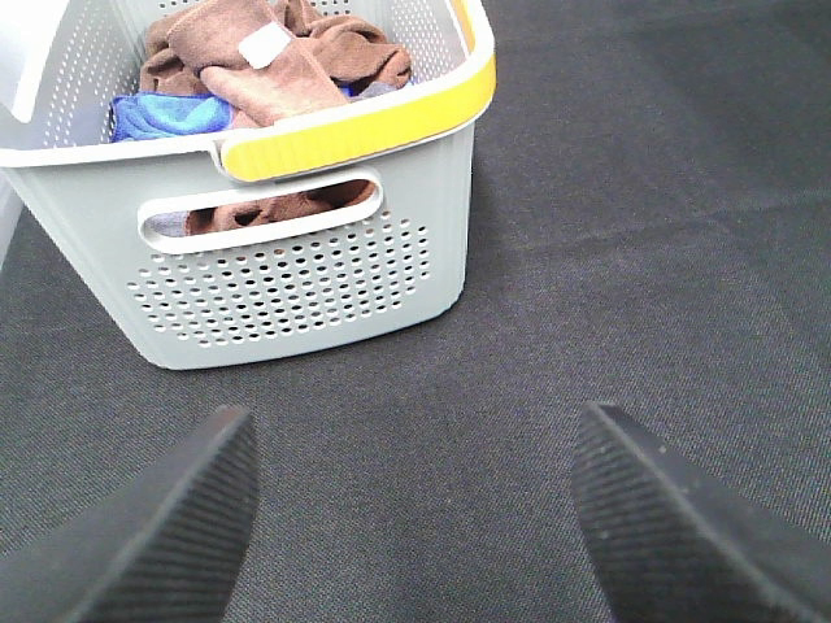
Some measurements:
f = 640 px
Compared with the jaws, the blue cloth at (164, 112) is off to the left.
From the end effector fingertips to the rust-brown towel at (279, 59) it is 40.5 centimetres.
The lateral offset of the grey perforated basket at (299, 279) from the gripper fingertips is 6.1 centimetres left.
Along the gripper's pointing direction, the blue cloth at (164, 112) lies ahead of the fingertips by 39.9 centimetres.
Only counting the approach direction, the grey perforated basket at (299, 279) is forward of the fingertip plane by 23.8 centimetres.
